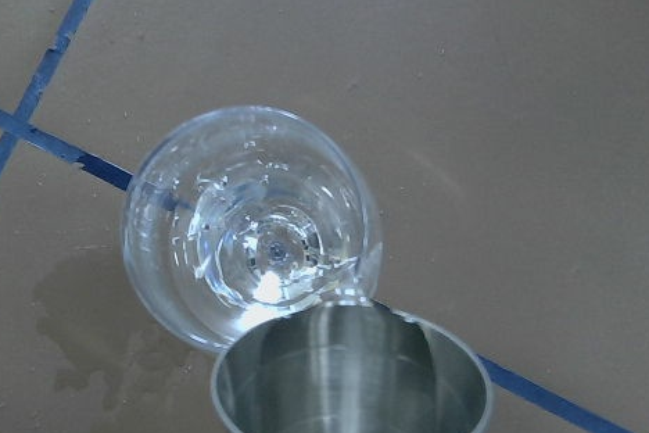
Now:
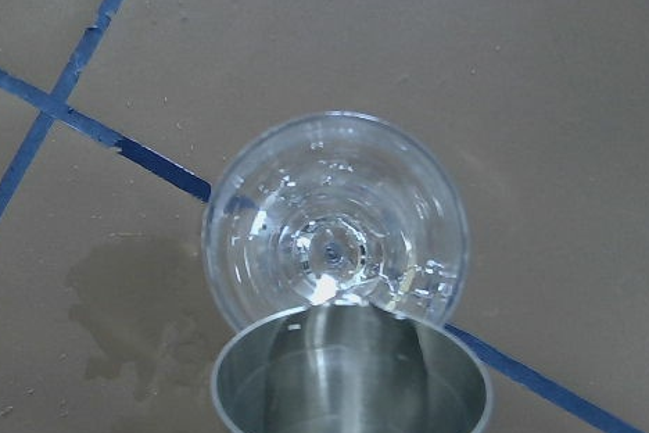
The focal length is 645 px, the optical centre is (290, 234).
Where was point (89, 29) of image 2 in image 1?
[49, 51]
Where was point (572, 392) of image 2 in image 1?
[530, 381]
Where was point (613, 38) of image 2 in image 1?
[552, 37]
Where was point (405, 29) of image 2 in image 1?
[353, 38]
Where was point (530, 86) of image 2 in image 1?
[475, 87]
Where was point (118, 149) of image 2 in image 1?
[81, 164]
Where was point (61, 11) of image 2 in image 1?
[22, 35]
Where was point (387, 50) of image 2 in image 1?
[336, 58]
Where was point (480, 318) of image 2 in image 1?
[438, 313]
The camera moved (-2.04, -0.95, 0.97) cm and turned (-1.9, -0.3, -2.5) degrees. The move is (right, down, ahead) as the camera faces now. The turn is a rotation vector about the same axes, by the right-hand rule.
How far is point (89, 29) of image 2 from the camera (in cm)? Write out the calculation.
Match in image 1: (49, 51)
Lens distortion: small
With the camera's turn undone = (49, 51) rotated by (1.9, 0.3, 2.5) degrees = (59, 18)
Parallax in x = 59 - 89 = -30 px
Pixels from centre = 59 - 290 = -231 px
Depth = (focal length * move right - pixels from centre * move ahead) / parallax = (645 * (-2.04) - (-231) * 0.97) / (-30) = (-1315.8 - (-224.07)) / (-30) = -1091.73 / (-30) = 36.4 cm
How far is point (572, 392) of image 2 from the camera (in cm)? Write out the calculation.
Match in image 1: (530, 381)
Lens distortion: small
With the camera's turn undone = (530, 381) rotated by (1.9, 0.3, 2.5) degrees = (526, 369)
Parallax in x = 526 - 572 = -46 px
Pixels from centre = 526 - 290 = 236 px
Depth = (focal length * move right - pixels from centre * move ahead) / parallax = (645 * (-2.04) - 236 * 0.97) / (-46) = (-1315.8 - 228.92) / (-46) = -1544.72 / (-46) = 33.6 cm
